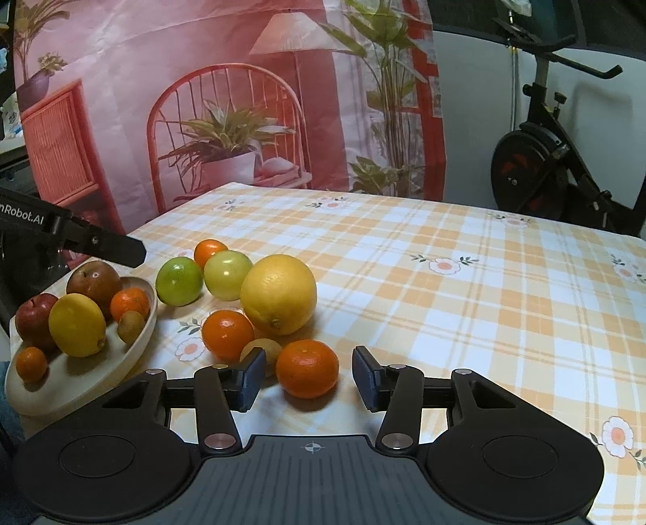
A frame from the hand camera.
**Question:** How far does the big lemon located at column 279, row 294 lie from the point of view of this shot?
1. 19.5 cm 2. 10.4 cm
**Answer:** 1. 19.5 cm

**Question:** i need the depth for the spot at column 184, row 228
1. 46.8 cm 2. 115.0 cm 3. 73.3 cm
**Answer:** 1. 46.8 cm

**Question:** Does the red chair located at column 290, row 180 lie farther from the camera than the spot at column 175, row 415?
1. Yes 2. No
**Answer:** 1. Yes

**Question:** how far apart the red chair located at column 290, row 180 and the big lemon located at column 279, row 294
1. 65.8 cm 2. 16.5 cm 3. 131.5 cm 4. 32.9 cm
**Answer:** 1. 65.8 cm

**Question:** The spot at column 191, row 120 is how far from the camera?
1. 32.7 cm 2. 61.5 cm
**Answer:** 2. 61.5 cm

**Question:** In this picture, how far from the camera is the spot at column 313, row 247?
1. 8.7 cm 2. 17.0 cm 3. 66.0 cm 4. 33.5 cm
**Answer:** 4. 33.5 cm

**Question:** depth of the spot at column 284, row 139
1. 48.6 cm 2. 72.4 cm
**Answer:** 2. 72.4 cm

**Question:** I need the actual distance from the spot at column 313, row 247 to the spot at column 284, row 139, not the on-screen one.
1. 51.7 cm 2. 16.8 cm 3. 90.6 cm 4. 29.5 cm
**Answer:** 1. 51.7 cm

